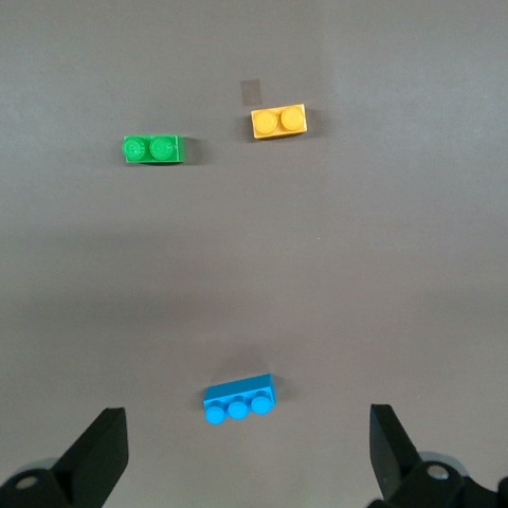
Q: Suppose each object is pasted where the other one was. Is the green brick at column 142, row 148 now to the left or right of the yellow block at column 286, row 121?
A: right
Q: Which thirds line would the green brick at column 142, row 148 have to cross the centre of the frame to reach: right or left?
A: right
